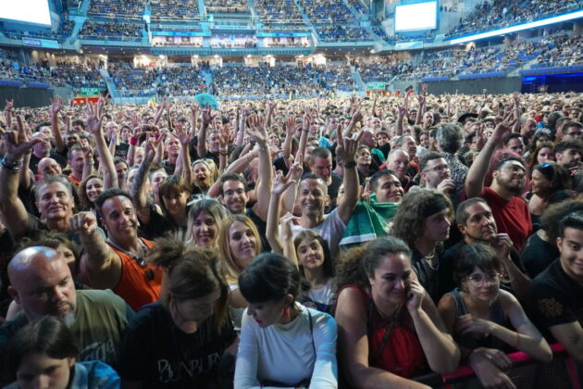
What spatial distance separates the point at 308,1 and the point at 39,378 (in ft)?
224

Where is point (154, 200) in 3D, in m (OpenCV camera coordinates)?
(-1.49, 0.07, 4.38)

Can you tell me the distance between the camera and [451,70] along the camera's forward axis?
39250 millimetres

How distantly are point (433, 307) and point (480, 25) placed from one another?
164 ft

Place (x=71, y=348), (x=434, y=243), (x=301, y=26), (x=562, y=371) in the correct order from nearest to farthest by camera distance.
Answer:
1. (x=71, y=348)
2. (x=562, y=371)
3. (x=434, y=243)
4. (x=301, y=26)

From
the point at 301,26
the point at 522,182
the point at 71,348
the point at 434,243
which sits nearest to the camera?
the point at 71,348

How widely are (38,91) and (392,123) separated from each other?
25.5 m

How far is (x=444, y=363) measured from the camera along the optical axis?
76.7 inches

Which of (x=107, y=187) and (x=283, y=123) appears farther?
(x=283, y=123)

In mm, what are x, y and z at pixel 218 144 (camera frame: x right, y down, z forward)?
(-1168, -796, 6480)

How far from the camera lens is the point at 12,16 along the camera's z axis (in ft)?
117

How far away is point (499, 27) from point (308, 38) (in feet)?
85.3

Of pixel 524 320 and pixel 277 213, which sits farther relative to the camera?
pixel 277 213

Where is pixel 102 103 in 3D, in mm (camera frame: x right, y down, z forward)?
(-2282, -1099, 4859)

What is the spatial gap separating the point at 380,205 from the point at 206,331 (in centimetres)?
188

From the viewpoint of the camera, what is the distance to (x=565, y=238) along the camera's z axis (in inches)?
96.4

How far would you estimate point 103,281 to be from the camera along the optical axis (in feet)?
8.54

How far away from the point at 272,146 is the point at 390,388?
531 centimetres

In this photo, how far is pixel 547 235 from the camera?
2812mm

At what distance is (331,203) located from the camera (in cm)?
445

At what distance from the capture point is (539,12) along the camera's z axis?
34.6m

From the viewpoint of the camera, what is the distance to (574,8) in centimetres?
2961

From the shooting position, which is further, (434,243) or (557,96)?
(557,96)
